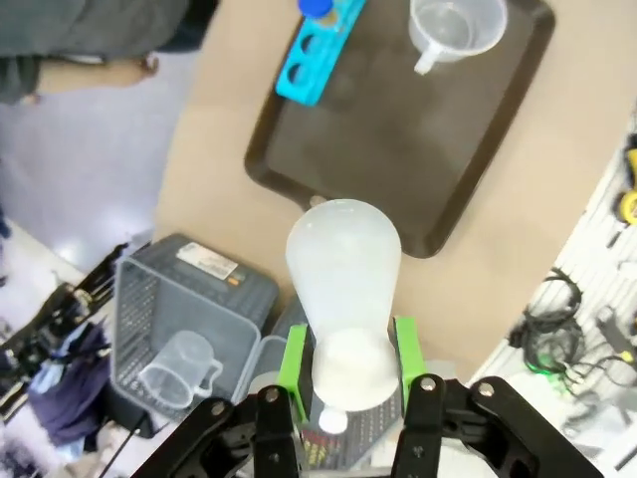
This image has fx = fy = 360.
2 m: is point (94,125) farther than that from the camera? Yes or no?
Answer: No.
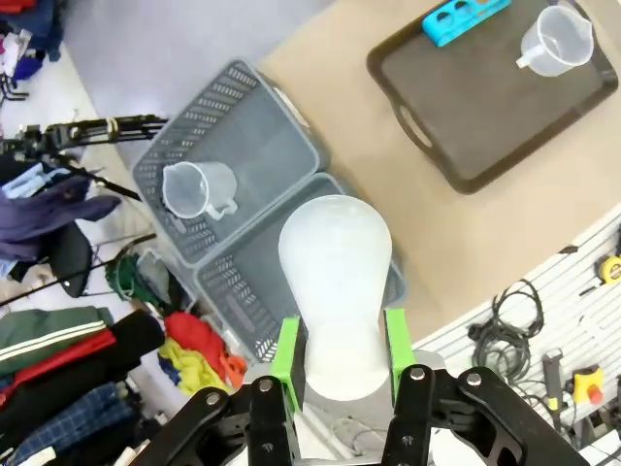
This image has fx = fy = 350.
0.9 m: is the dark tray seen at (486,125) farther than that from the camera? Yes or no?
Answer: No.
